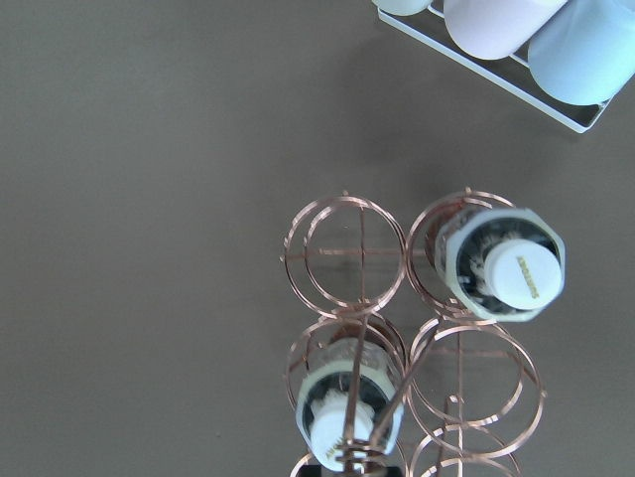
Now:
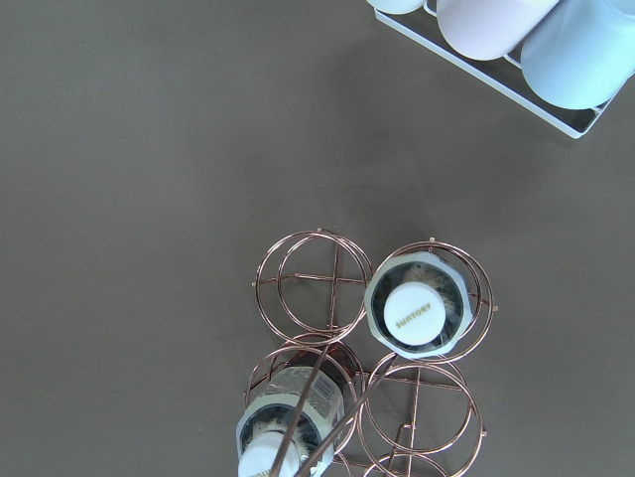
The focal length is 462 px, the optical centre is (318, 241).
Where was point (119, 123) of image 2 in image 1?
[126, 130]
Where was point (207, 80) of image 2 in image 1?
[214, 85]
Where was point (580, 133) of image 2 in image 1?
[585, 128]
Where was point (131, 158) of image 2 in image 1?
[140, 164]
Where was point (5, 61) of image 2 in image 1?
[8, 70]
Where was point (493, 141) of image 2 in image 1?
[500, 138]
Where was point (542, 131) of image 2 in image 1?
[547, 127]
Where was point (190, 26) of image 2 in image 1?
[194, 31]
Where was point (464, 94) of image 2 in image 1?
[470, 93]
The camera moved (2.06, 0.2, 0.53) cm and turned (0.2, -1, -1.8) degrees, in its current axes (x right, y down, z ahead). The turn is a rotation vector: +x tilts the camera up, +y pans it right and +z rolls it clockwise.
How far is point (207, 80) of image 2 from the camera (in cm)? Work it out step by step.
Match in image 1: (214, 85)
Lens distortion: small
Corrected for the turn = (214, 85) rotated by (-0.2, 1, 1.8) degrees = (227, 84)
Disparity in x = 227 − 207 = 20 px
Pixels from centre = 227 − 318 = -91 px
Depth = (focal length × move right − pixels from centre × move ahead) / disparity = (462 × 2.06 − (-91) × 0.53) / 20 = (951.72 − (-48.23)) / 20 = 999.95 / 20 = 50.0 cm
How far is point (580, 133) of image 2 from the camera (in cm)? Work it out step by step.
Match in image 1: (585, 128)
Lens distortion: small
Corrected for the turn = (585, 128) rotated by (-0.2, 1, 1.8) degrees = (599, 137)
Disparity in x = 599 − 580 = 19 px
Pixels from centre = 599 − 318 = 281 px
Depth = (focal length × move right − pixels from centre × move ahead) / disparity = (462 × 2.06 − 281 × 0.53) / 19 = (951.72 − 148.93) / 19 = 802.79 / 19 = 42.3 cm
